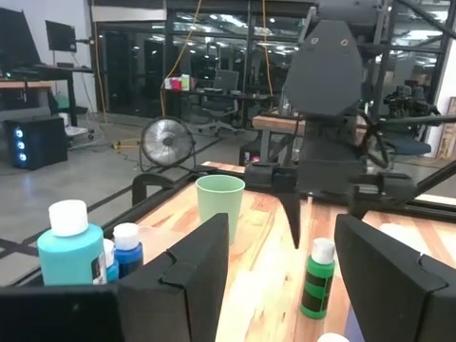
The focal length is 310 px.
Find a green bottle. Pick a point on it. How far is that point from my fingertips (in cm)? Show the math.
Where the fingertips would meet: pixel (290, 228), depth ≈ 11.0 cm
Green bottle: pixel (320, 261), depth ≈ 37.0 cm
Forward = object depth − fingertip depth = 37.0 − 11.0 = 26.0 cm
Right of the fingertips ≈ 6.0 cm
Down from the fingertips ≈ 8.6 cm
Straight-line distance = √(forward² + right² + down²) = √(26.0² + 6.0² + 8.6²) = 28.0 cm
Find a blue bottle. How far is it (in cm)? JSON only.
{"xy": [71, 246], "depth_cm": 25.2}
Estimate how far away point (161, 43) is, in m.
4.53
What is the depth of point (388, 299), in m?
0.07
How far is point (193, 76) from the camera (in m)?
4.57
